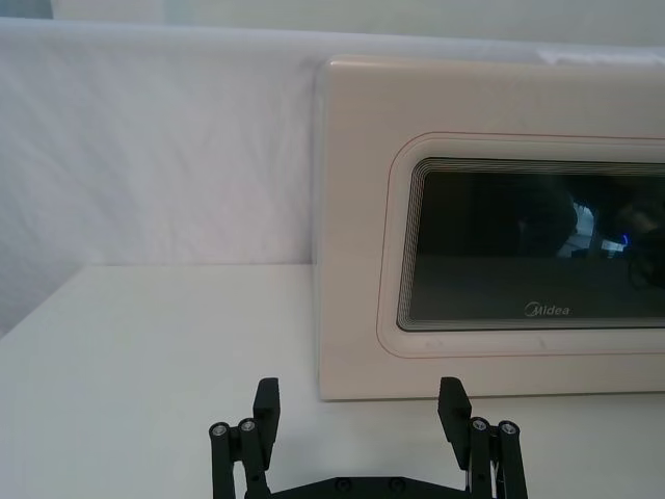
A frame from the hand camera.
- Tell me the distance from the viewpoint to pixel (303, 449). Give it in metres. Just the number.
= 0.310
- Say the depth of pixel (402, 77). Give it in metres. Just the number.
= 0.225
- In this image, is pixel (281, 238) over 0.87m away from the camera? (Y/N)
= N.
